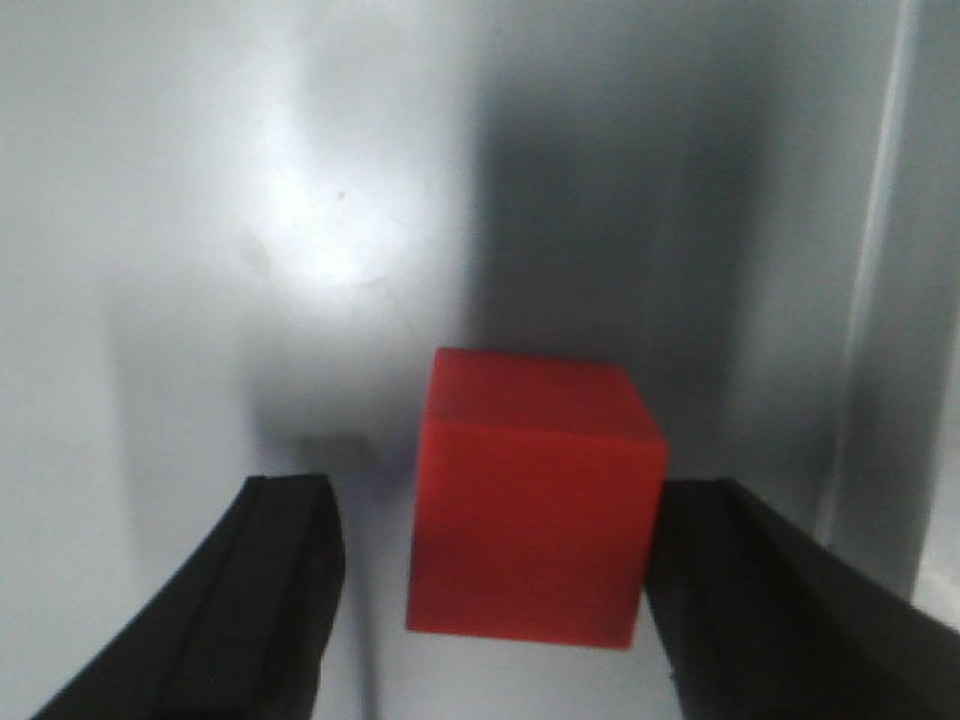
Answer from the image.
* **estimated width of the red block at (x=545, y=450):** 3.4 cm
* **the red block at (x=545, y=450) observed depth:** 10.5 cm
